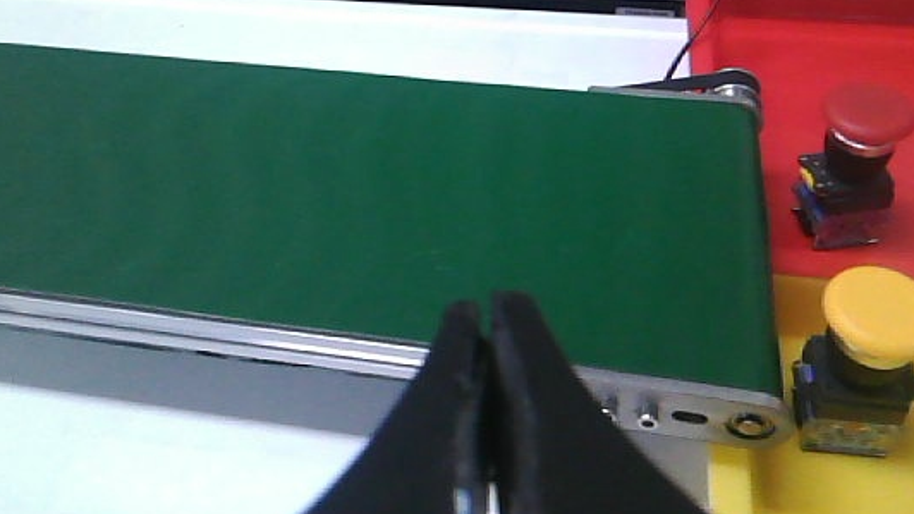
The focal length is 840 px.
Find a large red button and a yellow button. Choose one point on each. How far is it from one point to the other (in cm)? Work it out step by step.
Large red button: pixel (870, 114), depth ≈ 36.6 cm
Yellow button: pixel (885, 320), depth ≈ 28.8 cm
Difference across the image ≈ 7.8 cm
Depth difference = 36.6 − 28.8 = 7.8 cm
Straight-line distance = √(difference across the image² + depth difference²) = √(7.8² + 7.8²) = 11.0 cm
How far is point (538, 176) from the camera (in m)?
0.359
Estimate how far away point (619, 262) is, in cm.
32.3
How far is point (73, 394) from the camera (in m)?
0.371
